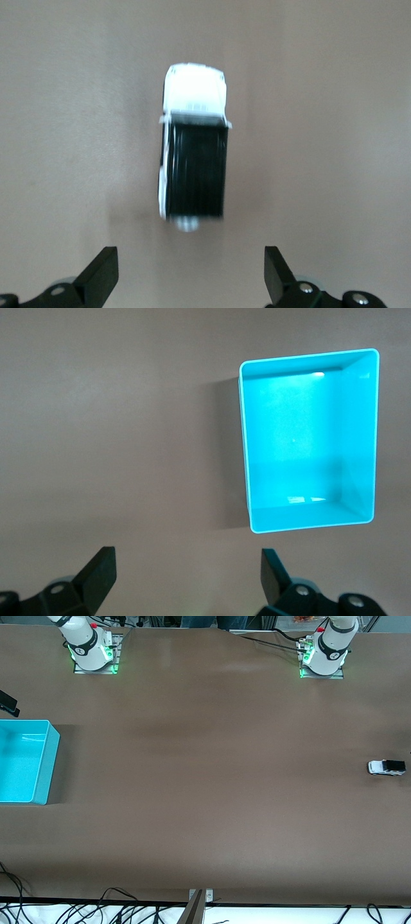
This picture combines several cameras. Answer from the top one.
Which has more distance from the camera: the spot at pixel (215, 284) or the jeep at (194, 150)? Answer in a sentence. Of the two, the jeep at (194, 150) and the spot at pixel (215, 284), the farther is the spot at pixel (215, 284).
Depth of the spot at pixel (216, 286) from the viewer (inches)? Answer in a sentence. The spot at pixel (216, 286) is at a depth of 9.0 in.
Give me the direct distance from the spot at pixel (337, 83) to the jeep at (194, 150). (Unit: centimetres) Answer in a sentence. The segment joining the spot at pixel (337, 83) and the jeep at (194, 150) has a length of 18.2 cm.
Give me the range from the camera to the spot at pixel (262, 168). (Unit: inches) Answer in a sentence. The distance between the lens and the spot at pixel (262, 168) is 9.1 in.
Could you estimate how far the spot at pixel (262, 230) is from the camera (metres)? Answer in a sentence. The range from the camera to the spot at pixel (262, 230) is 0.235 m.
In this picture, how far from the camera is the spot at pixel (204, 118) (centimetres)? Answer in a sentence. The estimated depth of the spot at pixel (204, 118) from the camera is 14.5 cm.
